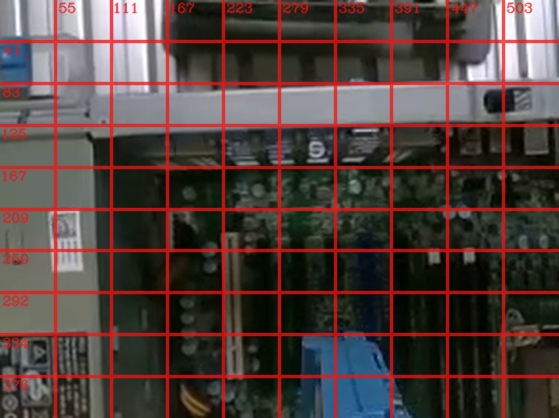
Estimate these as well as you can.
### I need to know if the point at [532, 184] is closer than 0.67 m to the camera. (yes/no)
yes

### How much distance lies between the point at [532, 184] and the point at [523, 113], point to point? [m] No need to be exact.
0.16 m

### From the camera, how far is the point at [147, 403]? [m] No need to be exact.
0.39 m

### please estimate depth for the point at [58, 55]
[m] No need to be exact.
0.35 m

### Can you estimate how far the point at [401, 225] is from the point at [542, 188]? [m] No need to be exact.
0.09 m

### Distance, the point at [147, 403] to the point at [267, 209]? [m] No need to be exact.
0.14 m

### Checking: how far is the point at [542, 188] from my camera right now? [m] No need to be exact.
0.46 m

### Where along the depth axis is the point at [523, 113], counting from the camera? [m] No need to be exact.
0.31 m

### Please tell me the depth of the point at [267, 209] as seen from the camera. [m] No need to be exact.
0.47 m

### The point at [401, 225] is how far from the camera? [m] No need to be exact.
0.46 m

